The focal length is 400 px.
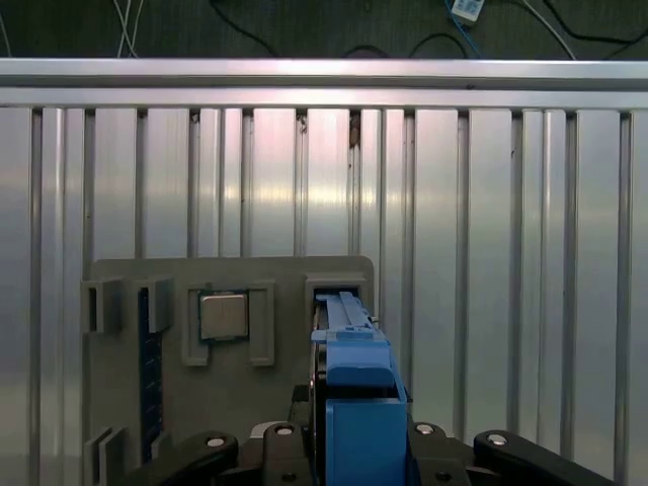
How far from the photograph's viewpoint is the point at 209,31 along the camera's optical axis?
113.3 cm

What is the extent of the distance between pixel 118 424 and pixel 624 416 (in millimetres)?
375

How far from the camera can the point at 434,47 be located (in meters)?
1.125

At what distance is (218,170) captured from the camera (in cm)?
30.1

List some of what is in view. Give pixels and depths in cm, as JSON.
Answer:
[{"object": "grey holder", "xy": [132, 404], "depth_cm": 29.2}, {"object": "small square silver chip", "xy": [223, 316], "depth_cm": 28.1}, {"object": "disk", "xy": [354, 376], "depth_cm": 11.1}]

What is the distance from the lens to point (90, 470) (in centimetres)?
27.0

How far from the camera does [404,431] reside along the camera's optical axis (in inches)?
4.23

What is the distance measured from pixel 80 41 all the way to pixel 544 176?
132.8cm

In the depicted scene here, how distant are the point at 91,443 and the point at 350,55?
111.6cm

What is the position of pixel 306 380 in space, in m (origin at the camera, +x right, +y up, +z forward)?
(-0.011, -0.095, 0.289)

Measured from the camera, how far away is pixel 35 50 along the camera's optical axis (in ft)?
3.786

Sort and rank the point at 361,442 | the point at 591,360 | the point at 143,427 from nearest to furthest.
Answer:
the point at 361,442 → the point at 143,427 → the point at 591,360

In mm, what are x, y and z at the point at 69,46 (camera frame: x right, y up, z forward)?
(-730, 584, 1149)

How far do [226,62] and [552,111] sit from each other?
245mm

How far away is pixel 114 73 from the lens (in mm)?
298

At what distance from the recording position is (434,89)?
0.974 ft

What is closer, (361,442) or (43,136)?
(361,442)

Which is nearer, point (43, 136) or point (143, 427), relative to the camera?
point (143, 427)
